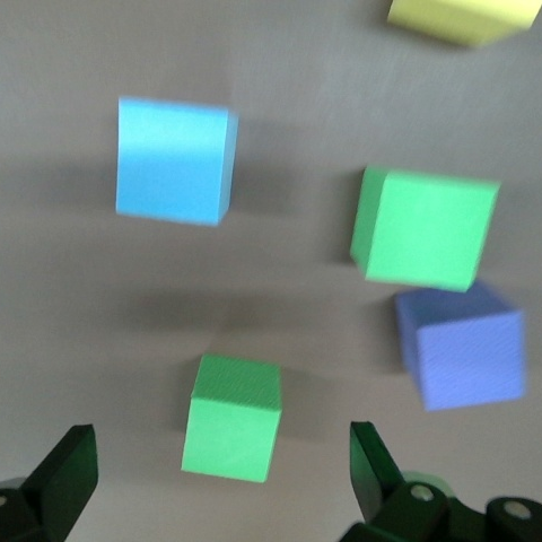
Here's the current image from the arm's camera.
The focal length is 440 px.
If the blue foam cube @ [461, 339] were pushed directly away from the centre of the photo, which way would it move in the image, left or right? Answer: right
If a tool must reach the blue foam cube @ [461, 339] from the side facing the small matte green foam cube @ [235, 409], is that right or left, from the camera's view? Answer: left
Scanning the image like a line of English text, which would you come to first, the yellow block @ [461, 22] or the small matte green foam cube @ [235, 409]? Answer: the small matte green foam cube
